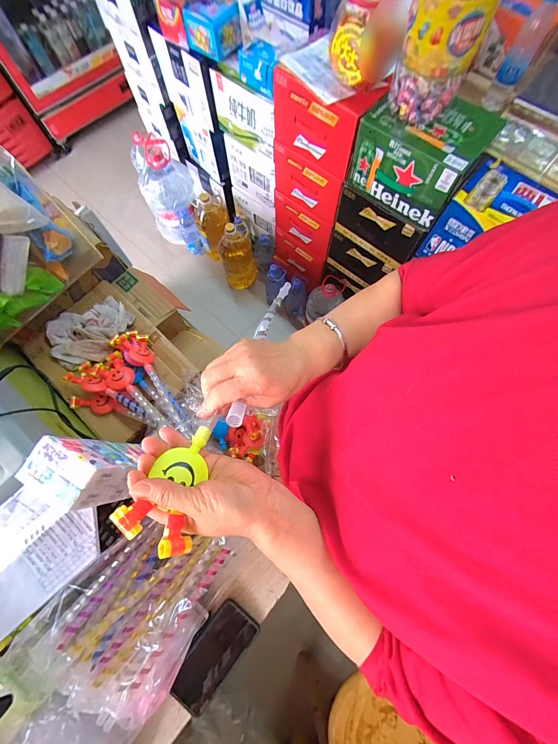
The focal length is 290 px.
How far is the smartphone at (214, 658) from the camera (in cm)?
46.6
